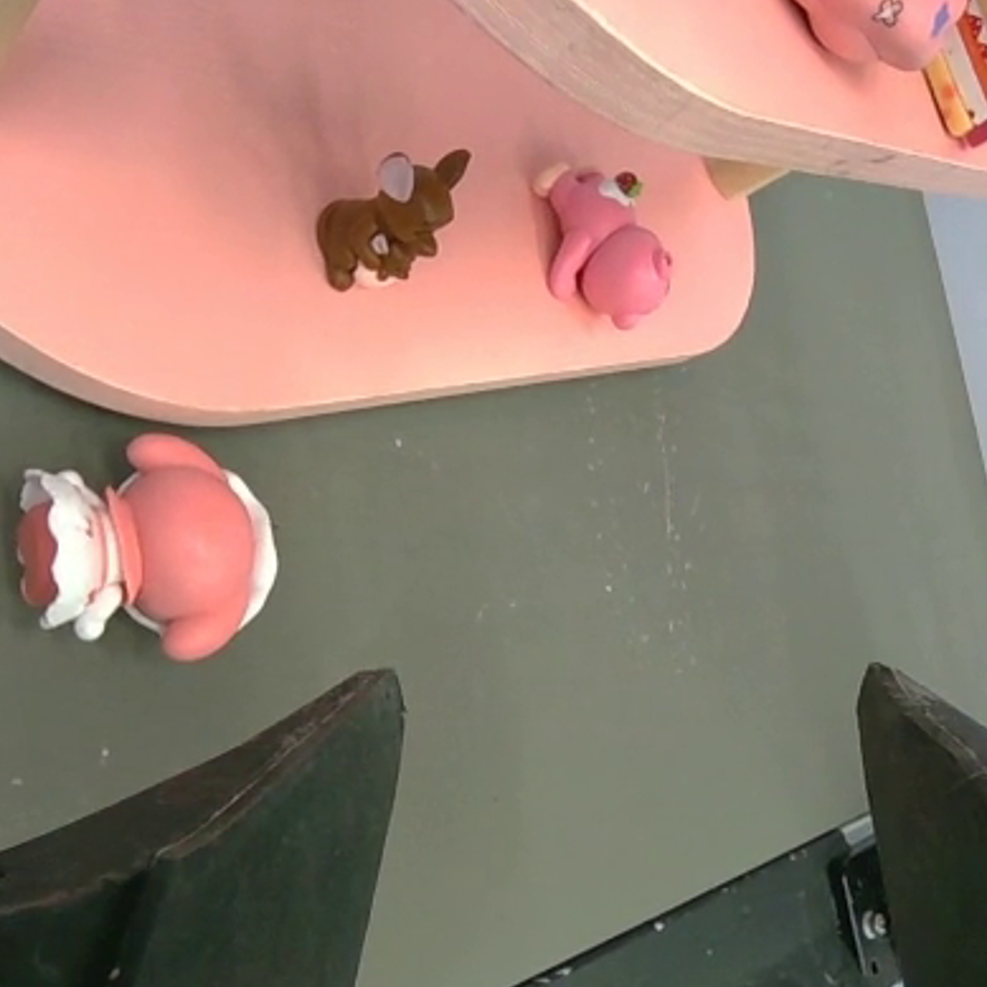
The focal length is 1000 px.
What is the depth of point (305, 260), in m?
0.298
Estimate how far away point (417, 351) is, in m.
0.326
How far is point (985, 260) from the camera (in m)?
0.804
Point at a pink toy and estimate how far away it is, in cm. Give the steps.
Pixel: (168, 549)
Edge pixels: (19, 546), (272, 546)
Apparent size = 272 - 19 = 253 px
Real size: about 6.1 cm
Depth = focal length * real size / apparent size = 1000 * 6.1 / 253 = 24.1 cm
